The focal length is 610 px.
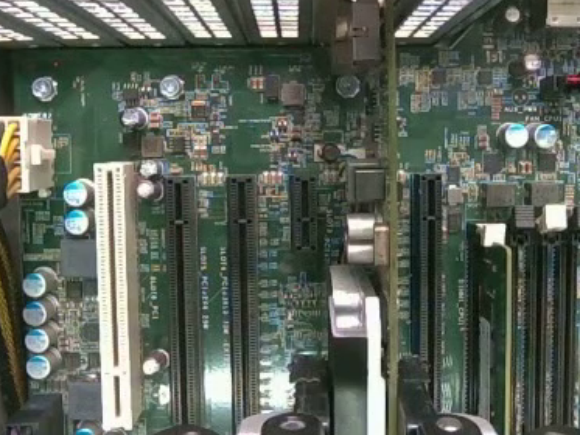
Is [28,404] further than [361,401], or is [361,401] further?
[28,404]

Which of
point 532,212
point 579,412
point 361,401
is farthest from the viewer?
point 579,412

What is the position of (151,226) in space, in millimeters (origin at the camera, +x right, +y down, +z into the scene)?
(-46, 3, 207)

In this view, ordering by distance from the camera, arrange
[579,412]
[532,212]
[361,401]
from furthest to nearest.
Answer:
[579,412]
[532,212]
[361,401]

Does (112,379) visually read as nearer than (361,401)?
No

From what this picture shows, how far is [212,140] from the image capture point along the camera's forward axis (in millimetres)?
205

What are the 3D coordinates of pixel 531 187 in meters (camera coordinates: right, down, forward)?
(0.081, -0.010, 0.202)

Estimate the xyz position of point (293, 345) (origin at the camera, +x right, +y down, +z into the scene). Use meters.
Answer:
(0.001, 0.044, 0.213)

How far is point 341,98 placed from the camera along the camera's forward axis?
0.668 ft

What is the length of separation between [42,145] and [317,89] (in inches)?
3.54

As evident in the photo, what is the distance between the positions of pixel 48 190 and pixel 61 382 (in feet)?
0.214

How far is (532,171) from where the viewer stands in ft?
0.673

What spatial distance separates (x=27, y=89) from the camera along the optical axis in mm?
204

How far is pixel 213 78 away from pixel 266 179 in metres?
0.038

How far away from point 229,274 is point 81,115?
7.2 cm

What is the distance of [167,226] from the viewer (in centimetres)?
20.6

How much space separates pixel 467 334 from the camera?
210mm

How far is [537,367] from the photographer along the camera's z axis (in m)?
0.210

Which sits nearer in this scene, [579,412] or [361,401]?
[361,401]

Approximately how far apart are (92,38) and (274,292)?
0.328 ft

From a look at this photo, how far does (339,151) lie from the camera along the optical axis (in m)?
0.204

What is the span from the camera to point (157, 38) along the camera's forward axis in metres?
0.186

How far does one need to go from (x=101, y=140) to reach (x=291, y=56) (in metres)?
0.069
